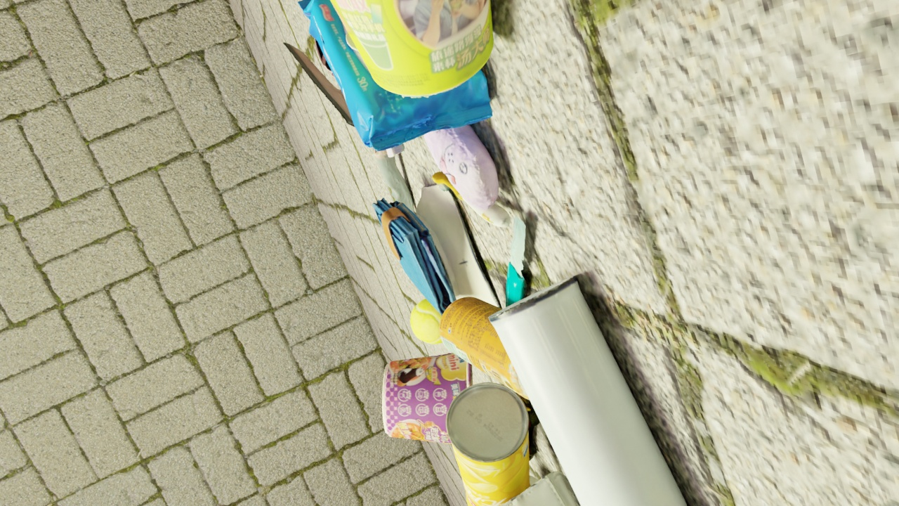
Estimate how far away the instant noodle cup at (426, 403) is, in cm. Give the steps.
Opposite edges: (443, 354), (443, 443)
Actual size across the view ≈ 10.0 cm
Size in the image = 443 - 354 = 89 px
Focal length ≈ 640 px
Depth = focal length × actual size / size in the image = 640 × 10.0 / 89 = 71.9 cm
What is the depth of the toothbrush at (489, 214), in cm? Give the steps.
Opposite edges: (432, 178), (509, 223)
Actual size across the view ≈ 8.0 cm
Size in the image = √((509 - 432)² + (223 - 178)²) = 89 px
Depth = focal length × actual size / size in the image = 640 × 8.0 / 89 = 57.5 cm
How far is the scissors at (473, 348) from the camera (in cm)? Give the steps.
Opposite edges: (489, 305), (489, 376)
Actual size across the view ≈ 8.1 cm
Size in the image = 376 - 305 = 71 px
Depth = focal length × actual size / size in the image = 640 × 8.1 / 71 = 73.0 cm
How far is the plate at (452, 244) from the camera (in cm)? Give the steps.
Opposite edges: (430, 184), (485, 302)
Actual size across the view ≈ 14.6 cm
Size in the image = √((485 - 430)² + (302 - 184)²) = 130 px
Depth = focal length × actual size / size in the image = 640 × 14.6 / 130 = 71.9 cm
